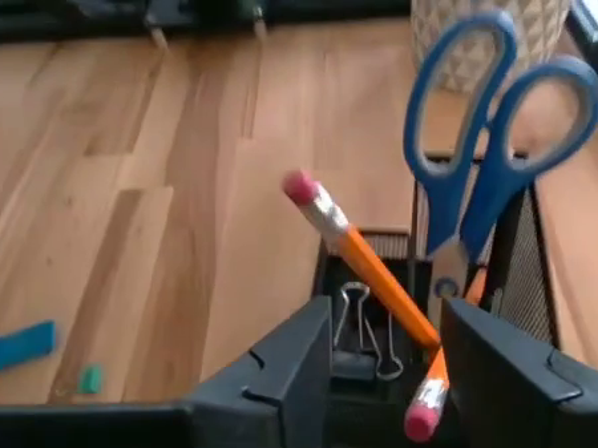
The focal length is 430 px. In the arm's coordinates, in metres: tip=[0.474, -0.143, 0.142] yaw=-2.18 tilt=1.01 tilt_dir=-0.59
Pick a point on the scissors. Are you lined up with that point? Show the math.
Scissors: pixel (506, 174)
Spot straight below the gripper: (381, 441)
Gap right in the picture ≈ 0.052 m
Gap up in the picture ≈ 0.077 m
Picture right, in the arm's axes = (cos(yaw), sin(yaw)) = (cos(-2.18), sin(-2.18)) = (-0.572, -0.820)
Picture up, in the arm's axes = (-sin(yaw), cos(yaw)) = (0.820, -0.572)
Move = gap right * picture right + gap up * picture up = 0.052 * (-0.572, -0.820) + 0.077 * (0.820, -0.572) = (0.033, -0.087) m
Goal = tip + move = (0.474, -0.143) + (0.033, -0.087) = (0.507, -0.230) m
Distance to move = sqrt(0.033^2 + (-0.087)^2) = 0.093 m
Lined up (within 0.02 m)? 0.093 >= 0.02, so no
